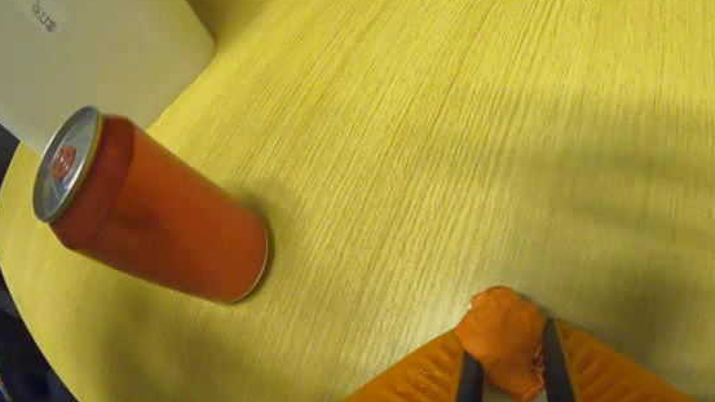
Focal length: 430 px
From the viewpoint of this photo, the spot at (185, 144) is 29.2 cm away.
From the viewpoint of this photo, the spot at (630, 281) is 13.9 cm away.
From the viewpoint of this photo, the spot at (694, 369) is 11.3 cm away.
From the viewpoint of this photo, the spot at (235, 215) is 19.4 cm away.
